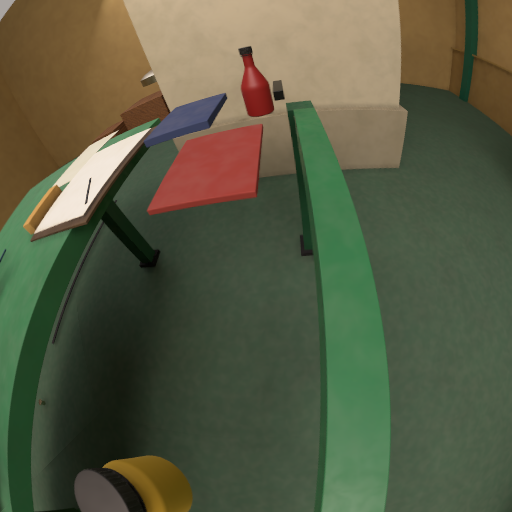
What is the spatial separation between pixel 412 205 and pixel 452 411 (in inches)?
49.37

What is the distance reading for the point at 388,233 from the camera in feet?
3.96

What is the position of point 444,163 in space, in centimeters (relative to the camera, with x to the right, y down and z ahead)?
(167.9, -82.4, 146.0)

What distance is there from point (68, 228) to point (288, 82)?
1.42 meters

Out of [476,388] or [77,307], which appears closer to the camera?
[476,388]

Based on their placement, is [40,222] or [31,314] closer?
[31,314]

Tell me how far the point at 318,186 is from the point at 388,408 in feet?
1.16

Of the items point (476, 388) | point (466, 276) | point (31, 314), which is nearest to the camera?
point (31, 314)

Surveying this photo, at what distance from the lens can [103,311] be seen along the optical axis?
1.34 metres

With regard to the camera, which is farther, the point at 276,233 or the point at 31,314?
the point at 276,233

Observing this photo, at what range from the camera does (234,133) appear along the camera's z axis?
43.2 cm

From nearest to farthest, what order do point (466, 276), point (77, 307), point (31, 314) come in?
point (31, 314) → point (466, 276) → point (77, 307)

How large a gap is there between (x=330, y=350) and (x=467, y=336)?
1.14 metres

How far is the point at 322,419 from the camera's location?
24.9 cm

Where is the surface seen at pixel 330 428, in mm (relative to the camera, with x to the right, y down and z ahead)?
(76, 175, 181)

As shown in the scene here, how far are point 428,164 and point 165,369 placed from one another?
2.42 m

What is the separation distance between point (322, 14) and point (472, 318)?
6.042ft

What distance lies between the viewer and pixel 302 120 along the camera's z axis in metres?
0.57

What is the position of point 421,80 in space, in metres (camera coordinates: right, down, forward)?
(3.284, -3.483, 2.790)

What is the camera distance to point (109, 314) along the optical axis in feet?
4.30

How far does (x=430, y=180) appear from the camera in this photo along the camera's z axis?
1.38m

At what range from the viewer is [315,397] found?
0.83m

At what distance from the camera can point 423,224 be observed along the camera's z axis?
1.18 metres
